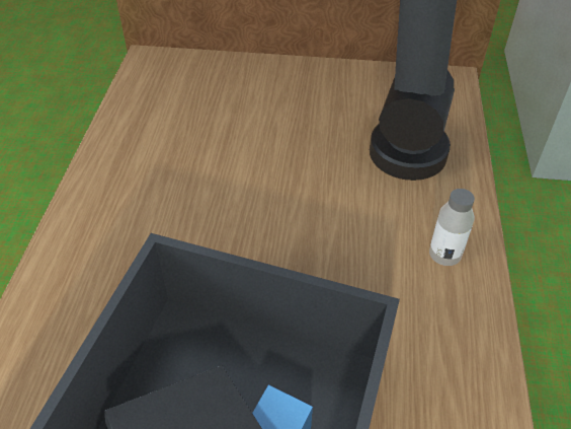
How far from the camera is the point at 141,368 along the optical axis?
0.76 meters

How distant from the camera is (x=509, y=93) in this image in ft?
7.21

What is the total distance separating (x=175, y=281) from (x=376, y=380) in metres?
0.29

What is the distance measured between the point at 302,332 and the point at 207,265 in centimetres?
14.7

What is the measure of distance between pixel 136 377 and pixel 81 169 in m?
0.39

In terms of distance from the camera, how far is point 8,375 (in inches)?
29.59

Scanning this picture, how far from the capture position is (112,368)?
0.71 m

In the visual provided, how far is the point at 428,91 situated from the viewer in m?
0.88

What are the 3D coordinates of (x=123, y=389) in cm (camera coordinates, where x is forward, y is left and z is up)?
(73.8, 19.1, -20.6)

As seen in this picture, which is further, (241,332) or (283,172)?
(283,172)

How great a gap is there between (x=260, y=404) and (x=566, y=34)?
1.48m

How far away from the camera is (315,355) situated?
770 millimetres

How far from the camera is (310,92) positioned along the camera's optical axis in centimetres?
112.6

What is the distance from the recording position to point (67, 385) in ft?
2.02

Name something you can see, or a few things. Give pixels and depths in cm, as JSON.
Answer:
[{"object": "cube", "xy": [283, 422], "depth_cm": 65.8}, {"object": "bottle", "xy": [453, 228], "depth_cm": 81.1}]

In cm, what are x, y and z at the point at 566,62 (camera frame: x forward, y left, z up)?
(169.6, -75.9, 41.1)
